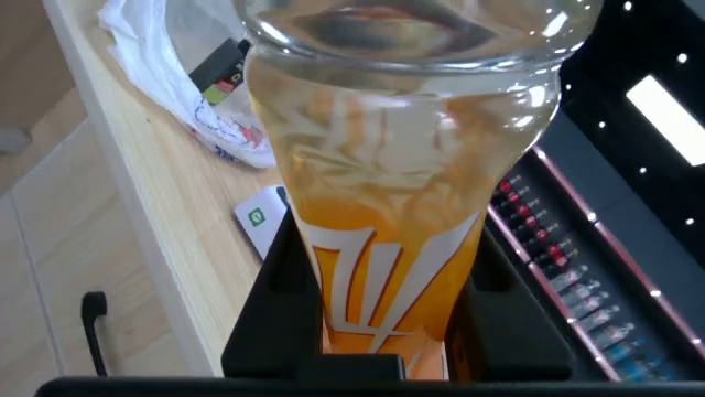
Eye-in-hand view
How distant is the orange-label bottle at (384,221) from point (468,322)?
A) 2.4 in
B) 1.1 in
B)
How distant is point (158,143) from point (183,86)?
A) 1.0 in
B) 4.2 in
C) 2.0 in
B)
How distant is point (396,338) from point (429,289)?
0.6 in
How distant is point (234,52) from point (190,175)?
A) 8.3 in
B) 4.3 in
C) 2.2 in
A)
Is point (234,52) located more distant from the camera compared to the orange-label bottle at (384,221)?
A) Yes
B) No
A)
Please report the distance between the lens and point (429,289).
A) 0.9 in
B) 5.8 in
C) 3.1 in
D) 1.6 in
C)
